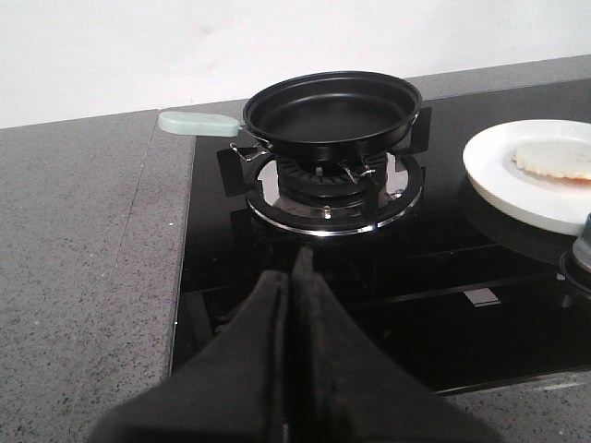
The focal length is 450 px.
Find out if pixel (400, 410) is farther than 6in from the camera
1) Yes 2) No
2) No
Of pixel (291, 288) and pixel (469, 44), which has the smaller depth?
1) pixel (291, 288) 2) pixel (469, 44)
1) pixel (291, 288)
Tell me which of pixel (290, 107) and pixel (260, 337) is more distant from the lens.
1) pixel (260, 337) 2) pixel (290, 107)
2) pixel (290, 107)
